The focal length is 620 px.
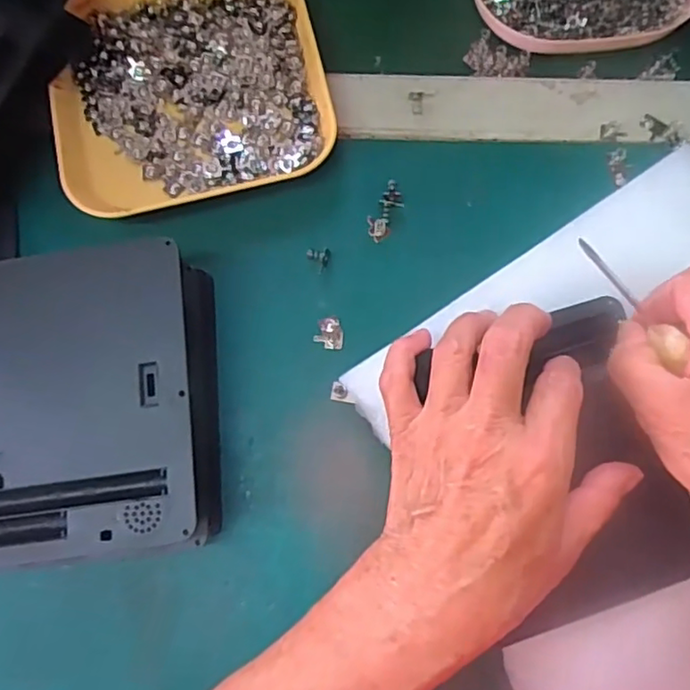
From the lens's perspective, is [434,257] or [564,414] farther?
[434,257]

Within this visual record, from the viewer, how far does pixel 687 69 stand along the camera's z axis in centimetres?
33.6

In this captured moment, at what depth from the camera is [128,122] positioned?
0.34m

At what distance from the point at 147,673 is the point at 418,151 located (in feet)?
0.95

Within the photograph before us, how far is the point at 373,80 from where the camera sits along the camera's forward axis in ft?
1.13

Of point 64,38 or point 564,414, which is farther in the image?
point 64,38

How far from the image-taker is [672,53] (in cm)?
33.8

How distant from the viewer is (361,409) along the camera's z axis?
313mm

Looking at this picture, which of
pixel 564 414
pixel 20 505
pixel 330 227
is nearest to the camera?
pixel 564 414

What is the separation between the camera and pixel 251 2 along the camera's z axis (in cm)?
35.0

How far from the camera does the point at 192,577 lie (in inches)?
12.08

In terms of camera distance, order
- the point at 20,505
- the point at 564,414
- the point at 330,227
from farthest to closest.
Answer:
the point at 330,227, the point at 20,505, the point at 564,414

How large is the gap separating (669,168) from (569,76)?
0.08 metres

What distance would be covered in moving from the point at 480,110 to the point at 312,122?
9.4 centimetres

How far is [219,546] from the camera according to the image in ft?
1.02

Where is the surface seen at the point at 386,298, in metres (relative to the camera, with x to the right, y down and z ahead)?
(0.022, -0.025, 0.329)

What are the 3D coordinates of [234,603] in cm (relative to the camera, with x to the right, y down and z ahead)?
(-5.2, 12.2, 30.6)

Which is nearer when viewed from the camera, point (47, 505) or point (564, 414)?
point (564, 414)

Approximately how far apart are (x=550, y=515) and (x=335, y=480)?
113 mm

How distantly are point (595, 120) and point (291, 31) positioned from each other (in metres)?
0.18

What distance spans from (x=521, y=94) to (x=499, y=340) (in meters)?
0.17

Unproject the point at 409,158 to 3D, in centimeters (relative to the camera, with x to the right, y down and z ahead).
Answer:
(3.6, -10.4, 33.6)

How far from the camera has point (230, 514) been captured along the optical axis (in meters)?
0.31
